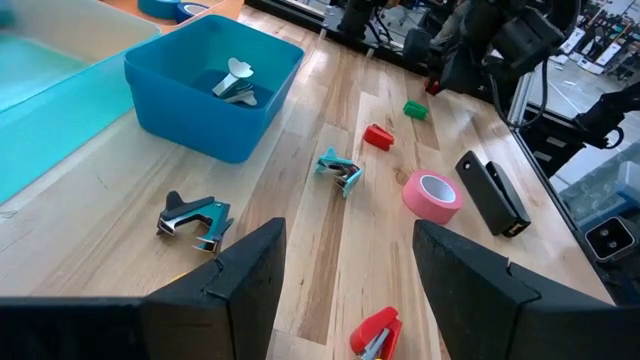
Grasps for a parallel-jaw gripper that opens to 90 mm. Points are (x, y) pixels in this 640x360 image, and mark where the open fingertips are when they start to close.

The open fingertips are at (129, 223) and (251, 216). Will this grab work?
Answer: Yes

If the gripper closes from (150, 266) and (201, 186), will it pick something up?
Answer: Yes

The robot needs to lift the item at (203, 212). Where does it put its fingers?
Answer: [[144, 220], [242, 226]]

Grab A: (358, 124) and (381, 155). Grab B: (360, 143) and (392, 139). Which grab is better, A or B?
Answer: B

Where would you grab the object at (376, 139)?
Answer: [[358, 126], [397, 156]]

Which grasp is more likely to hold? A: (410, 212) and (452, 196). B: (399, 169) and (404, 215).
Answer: A

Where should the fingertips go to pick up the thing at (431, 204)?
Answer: [[398, 178], [460, 223]]

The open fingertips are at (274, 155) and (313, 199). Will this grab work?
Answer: No

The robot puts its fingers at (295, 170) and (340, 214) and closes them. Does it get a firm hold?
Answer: No

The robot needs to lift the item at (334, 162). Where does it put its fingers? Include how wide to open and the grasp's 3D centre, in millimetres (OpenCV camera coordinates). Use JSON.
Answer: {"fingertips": [[307, 163], [364, 190]], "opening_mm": 66, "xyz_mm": [14, -6, 343]}

